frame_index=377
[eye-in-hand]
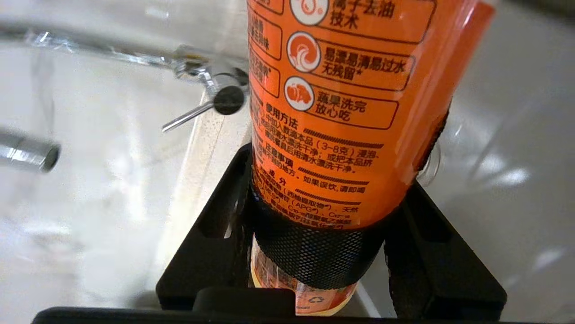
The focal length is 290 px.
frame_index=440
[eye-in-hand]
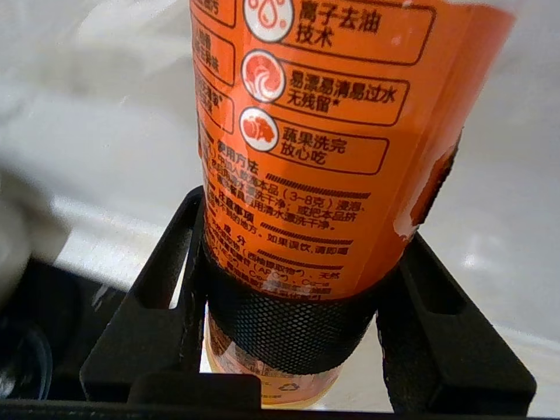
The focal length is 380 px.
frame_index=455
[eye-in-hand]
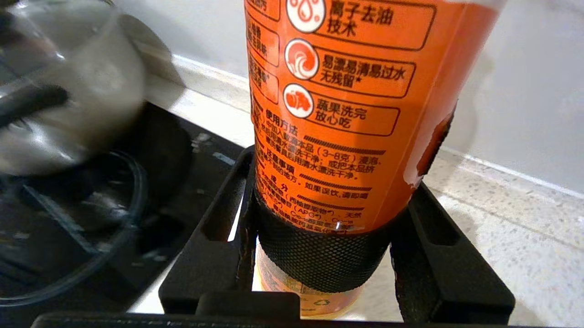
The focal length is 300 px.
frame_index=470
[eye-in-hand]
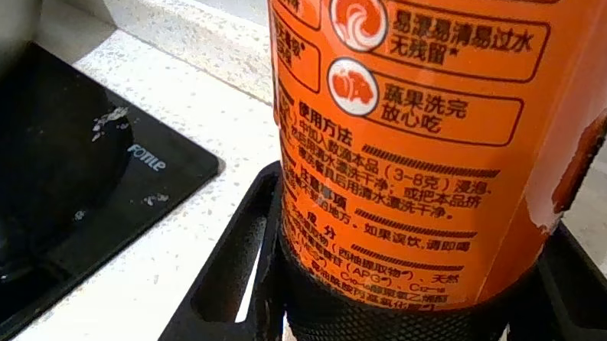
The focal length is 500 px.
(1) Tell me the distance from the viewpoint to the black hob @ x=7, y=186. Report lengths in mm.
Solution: 298
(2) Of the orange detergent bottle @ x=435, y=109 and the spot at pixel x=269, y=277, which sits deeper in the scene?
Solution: spot at pixel x=269, y=277
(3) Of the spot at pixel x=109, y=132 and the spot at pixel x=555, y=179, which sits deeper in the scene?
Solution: spot at pixel x=109, y=132
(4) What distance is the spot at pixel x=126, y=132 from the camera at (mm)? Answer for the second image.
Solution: 353
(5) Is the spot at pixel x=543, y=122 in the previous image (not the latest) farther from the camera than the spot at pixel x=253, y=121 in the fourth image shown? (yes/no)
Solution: no
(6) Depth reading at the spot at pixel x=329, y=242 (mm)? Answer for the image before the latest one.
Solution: 76
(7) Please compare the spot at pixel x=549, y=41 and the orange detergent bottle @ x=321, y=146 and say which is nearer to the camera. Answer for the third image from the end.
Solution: orange detergent bottle @ x=321, y=146
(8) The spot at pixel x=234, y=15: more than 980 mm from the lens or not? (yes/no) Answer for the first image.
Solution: no
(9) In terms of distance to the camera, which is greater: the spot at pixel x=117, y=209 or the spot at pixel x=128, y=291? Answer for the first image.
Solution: spot at pixel x=128, y=291
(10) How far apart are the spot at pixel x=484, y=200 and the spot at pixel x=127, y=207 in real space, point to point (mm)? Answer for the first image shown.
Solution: 640
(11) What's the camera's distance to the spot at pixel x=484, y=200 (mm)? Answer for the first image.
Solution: 375
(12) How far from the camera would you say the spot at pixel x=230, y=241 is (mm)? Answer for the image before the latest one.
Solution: 74
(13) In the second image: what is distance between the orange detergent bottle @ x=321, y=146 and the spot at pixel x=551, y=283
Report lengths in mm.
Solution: 339
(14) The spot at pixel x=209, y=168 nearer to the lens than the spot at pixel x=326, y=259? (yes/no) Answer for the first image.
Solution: no
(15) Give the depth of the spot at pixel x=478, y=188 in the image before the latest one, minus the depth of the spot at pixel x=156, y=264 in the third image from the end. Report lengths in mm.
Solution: 174
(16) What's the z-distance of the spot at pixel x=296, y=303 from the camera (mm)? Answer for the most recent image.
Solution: 86
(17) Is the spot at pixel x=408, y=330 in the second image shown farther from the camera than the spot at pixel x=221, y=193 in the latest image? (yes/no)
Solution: no
